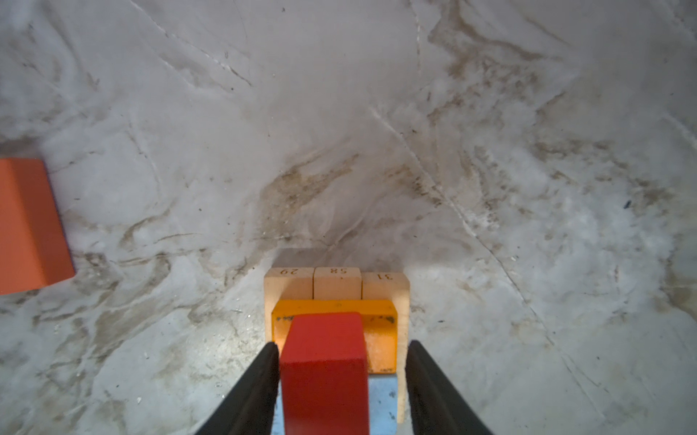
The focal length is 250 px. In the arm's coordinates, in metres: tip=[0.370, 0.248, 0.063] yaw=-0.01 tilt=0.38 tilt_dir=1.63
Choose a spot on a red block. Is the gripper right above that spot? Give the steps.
Red block: pixel (324, 361)
Where the gripper would land: (340, 355)
Error right in the picture ~ -0.005 m
Error up in the picture ~ 0.008 m (measured in the arm's xy plane; from this camera angle, the point appears below the landing spot)
Picture right, in the arm's axes = (cos(yaw), sin(yaw)) = (cos(-0.01), sin(-0.01)) = (1.000, -0.010)
Picture up, in the arm's axes = (-sin(yaw), cos(yaw)) = (0.010, 1.000)
Move = error right * picture right + error up * picture up = -0.005 * (1.000, -0.010) + 0.008 * (0.010, 1.000) = (-0.005, 0.008) m
Target = tip + move = (0.370, 0.248) + (-0.005, 0.008) = (0.365, 0.256) m
Distance to move = sqrt((-0.005)**2 + 0.008**2) = 0.009 m
Lined up (within 0.02 m)? 0.009 < 0.02, so yes
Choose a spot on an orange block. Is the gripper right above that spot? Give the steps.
Orange block: pixel (381, 338)
Where the gripper would land: (340, 355)
Error right in the picture ~ 0.018 m
Error up in the picture ~ -0.004 m
Picture right, in the arm's axes = (cos(yaw), sin(yaw)) = (cos(-0.01), sin(-0.01)) = (1.000, -0.010)
Picture up, in the arm's axes = (-sin(yaw), cos(yaw)) = (0.010, 1.000)
Move = error right * picture right + error up * picture up = 0.018 * (1.000, -0.010) + (-0.004) * (0.010, 1.000) = (0.018, -0.004) m
Target = tip + move = (0.370, 0.248) + (0.018, -0.004) = (0.388, 0.244) m
Distance to move = sqrt(0.018**2 + (-0.004)**2) = 0.018 m
Lined up (within 0.02 m)? 0.018 < 0.02, so yes
